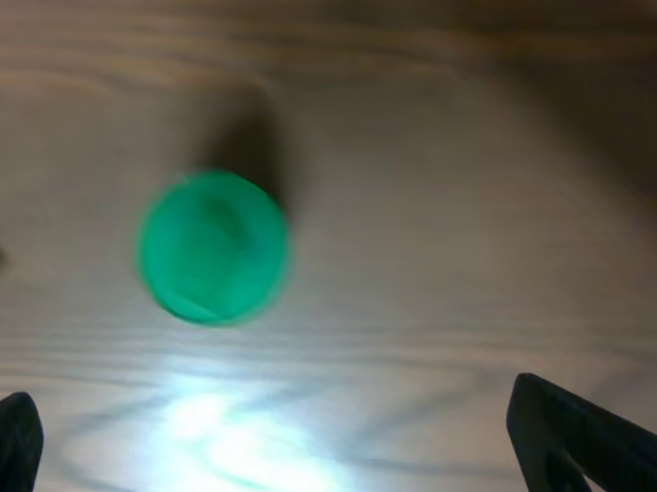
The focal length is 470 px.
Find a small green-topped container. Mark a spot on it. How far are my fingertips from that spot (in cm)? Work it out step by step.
Where the fingertips would meet: pixel (261, 427), depth ~ 9.5 cm
Small green-topped container: pixel (213, 248), depth ~ 19.1 cm
Forward = object depth - fingertip depth = 19.1 - 9.5 = 9.6 cm
Right of the fingertips ~ -2.0 cm
Down from the fingertips ~ -3.8 cm
Distance = sqrt(forward**2 + right**2 + down**2) = sqrt(9.6**2 + (-2.0)**2 + (-3.8)**2) = 10.5 cm
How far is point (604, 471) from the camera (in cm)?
6.9
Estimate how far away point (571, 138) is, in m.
0.269
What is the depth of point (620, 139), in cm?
26.8
